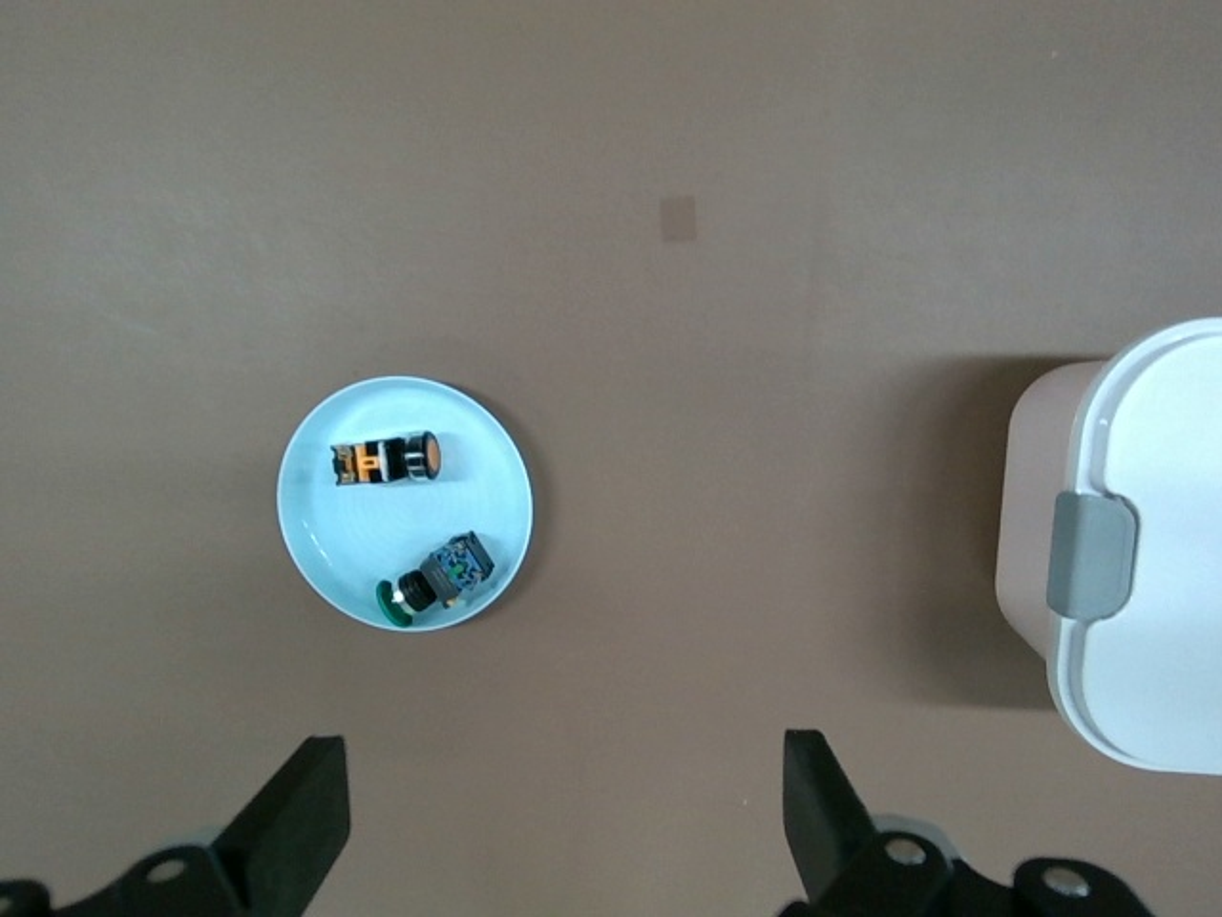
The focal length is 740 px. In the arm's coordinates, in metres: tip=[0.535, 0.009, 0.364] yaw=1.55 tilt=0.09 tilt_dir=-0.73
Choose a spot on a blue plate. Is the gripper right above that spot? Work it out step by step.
Blue plate: at (354, 535)
Going straight down, the gripper lands at: (634, 471)
Offset right in the image ≈ -0.208 m
Offset up in the image ≈ -0.046 m
Image right, in the arm's axes = (cos(yaw), sin(yaw)) = (cos(1.55), sin(1.55)) = (0.021, 1.000)
Image up, in the arm's axes = (-sin(yaw), cos(yaw)) = (-1.000, 0.021)
Move = offset right × image right + offset up × image up = -0.208 × (0.021, 1.000) + (-0.046) × (-1.000, 0.021) = (0.042, -0.209) m
Goal = tip + move = (0.535, 0.009) + (0.042, -0.209) = (0.577, -0.200) m
Distance to move = √(0.042² + (-0.209)²) = 0.213 m
Lined up (within 0.02 m)? 0.213 ≥ 0.02, so no
